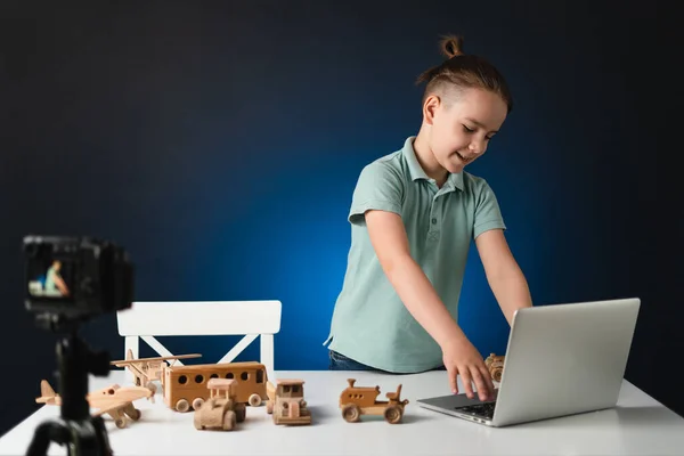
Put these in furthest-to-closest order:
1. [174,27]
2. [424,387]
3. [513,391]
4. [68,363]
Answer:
[174,27] → [424,387] → [513,391] → [68,363]

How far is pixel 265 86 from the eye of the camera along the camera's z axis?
8.01 feet

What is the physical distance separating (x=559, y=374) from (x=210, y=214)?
1.44 metres

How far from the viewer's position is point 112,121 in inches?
95.5

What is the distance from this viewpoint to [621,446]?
3.63ft

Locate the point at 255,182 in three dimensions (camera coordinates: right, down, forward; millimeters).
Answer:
(-257, -135, 2445)

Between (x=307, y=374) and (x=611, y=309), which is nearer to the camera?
(x=611, y=309)

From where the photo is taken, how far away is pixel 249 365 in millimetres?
1321

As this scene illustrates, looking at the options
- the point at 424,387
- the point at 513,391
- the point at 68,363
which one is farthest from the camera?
the point at 424,387

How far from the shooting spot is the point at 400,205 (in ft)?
5.35

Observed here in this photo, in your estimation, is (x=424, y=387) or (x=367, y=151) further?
(x=367, y=151)

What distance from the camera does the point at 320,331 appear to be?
2.47 m

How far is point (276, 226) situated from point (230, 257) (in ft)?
0.54

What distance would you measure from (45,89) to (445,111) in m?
1.37

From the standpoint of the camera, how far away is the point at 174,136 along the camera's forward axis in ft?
7.99

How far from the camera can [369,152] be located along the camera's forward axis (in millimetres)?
2461

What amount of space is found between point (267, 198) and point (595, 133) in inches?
39.5

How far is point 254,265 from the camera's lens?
245 cm

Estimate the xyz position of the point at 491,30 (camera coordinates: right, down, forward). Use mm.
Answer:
(448, -592, 2447)

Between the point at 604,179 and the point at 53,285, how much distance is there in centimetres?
200

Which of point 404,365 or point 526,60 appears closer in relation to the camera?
point 404,365

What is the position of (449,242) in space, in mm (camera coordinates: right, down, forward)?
(225, 30, 1709)

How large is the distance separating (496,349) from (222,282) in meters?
0.85
